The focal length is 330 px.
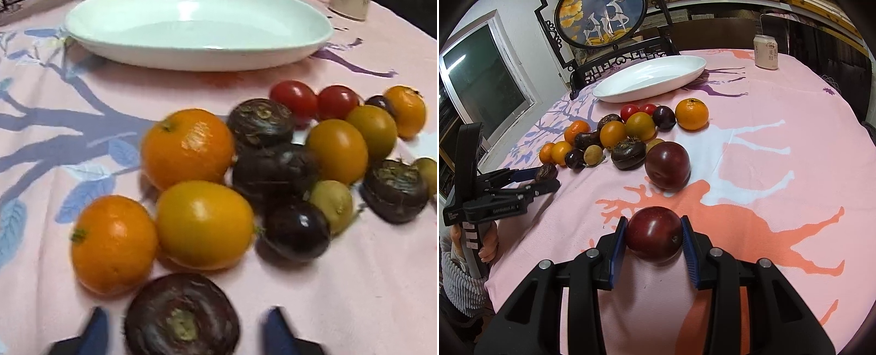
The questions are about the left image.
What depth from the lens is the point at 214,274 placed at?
0.133 metres

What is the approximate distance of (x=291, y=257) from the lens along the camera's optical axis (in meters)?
0.132

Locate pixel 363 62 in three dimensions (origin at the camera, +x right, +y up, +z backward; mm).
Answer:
(156, 128, -315)

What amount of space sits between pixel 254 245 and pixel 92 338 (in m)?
0.082

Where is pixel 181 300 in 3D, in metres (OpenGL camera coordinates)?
(-0.012, -0.042, -0.105)

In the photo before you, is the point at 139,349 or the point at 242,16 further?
the point at 242,16

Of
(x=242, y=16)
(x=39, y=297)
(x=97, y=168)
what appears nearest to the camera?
(x=39, y=297)

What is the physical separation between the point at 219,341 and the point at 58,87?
0.716 feet

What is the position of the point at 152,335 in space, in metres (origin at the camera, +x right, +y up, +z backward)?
(-0.021, -0.051, -0.096)

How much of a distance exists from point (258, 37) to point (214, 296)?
0.938 feet

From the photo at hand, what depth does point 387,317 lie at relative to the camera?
0.400 ft

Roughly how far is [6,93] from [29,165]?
11.0 centimetres

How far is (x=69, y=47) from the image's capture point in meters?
0.274

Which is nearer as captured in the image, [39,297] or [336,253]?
[39,297]

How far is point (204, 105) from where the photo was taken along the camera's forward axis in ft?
0.719

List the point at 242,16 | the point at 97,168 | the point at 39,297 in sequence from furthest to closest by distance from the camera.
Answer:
the point at 242,16 → the point at 97,168 → the point at 39,297

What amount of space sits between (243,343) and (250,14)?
1.173ft

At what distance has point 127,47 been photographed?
20.3 cm

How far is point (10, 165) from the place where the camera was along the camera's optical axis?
0.168 m

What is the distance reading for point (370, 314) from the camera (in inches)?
4.84

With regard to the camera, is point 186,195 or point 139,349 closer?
point 139,349

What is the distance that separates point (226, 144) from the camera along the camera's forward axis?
152mm

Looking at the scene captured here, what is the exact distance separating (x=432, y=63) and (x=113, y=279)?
48.2cm
